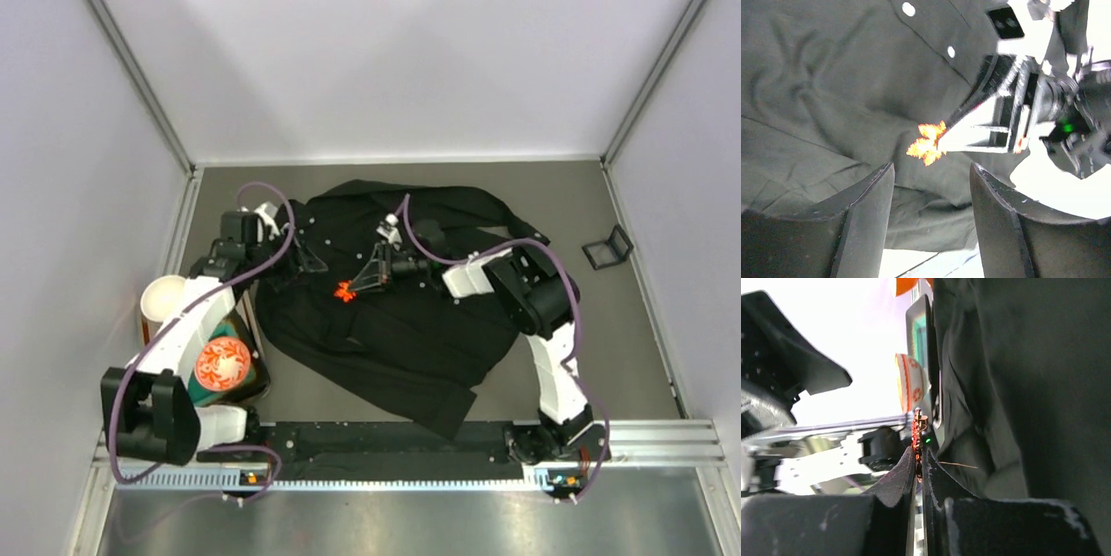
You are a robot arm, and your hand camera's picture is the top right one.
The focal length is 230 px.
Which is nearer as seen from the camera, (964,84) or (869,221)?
(869,221)

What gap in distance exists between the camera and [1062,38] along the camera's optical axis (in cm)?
49.3

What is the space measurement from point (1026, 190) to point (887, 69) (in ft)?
1.71

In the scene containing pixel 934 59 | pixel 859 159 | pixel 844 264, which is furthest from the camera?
pixel 934 59

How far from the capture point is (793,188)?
207 millimetres

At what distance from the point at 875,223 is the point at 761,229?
0.218 feet

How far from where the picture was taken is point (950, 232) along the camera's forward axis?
0.43 meters

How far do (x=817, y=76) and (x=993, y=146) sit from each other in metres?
0.19

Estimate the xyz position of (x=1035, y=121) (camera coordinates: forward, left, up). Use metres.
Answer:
(0.237, -0.113, 0.019)

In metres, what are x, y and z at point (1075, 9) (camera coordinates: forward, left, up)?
(0.453, -0.297, 0.264)

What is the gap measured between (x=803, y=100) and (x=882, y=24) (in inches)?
4.54

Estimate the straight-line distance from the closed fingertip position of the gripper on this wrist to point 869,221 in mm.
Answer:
63

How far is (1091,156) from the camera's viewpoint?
10.89 inches

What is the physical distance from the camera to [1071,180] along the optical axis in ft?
2.46

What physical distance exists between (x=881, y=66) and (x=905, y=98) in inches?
2.01

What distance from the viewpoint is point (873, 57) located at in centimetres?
24.3

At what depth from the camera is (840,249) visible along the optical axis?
0.213ft

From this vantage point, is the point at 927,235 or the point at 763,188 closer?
the point at 763,188

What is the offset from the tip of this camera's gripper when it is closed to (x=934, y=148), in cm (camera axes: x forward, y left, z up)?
(7.8, -0.4, 1.1)

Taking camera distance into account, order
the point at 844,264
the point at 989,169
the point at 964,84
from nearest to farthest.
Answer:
1. the point at 844,264
2. the point at 964,84
3. the point at 989,169

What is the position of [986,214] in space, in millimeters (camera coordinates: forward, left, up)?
(101, -26, -33)

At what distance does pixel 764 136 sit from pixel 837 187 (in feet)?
0.27

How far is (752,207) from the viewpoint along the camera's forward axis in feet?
0.67

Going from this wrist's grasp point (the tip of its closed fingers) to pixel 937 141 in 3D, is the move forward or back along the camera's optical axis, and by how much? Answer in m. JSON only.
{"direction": "forward", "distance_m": 0.075}

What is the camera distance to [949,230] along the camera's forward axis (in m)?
0.42

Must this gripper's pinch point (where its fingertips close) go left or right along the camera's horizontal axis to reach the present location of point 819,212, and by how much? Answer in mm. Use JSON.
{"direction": "left", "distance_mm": 35}

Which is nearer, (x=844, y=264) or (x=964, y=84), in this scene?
(x=844, y=264)
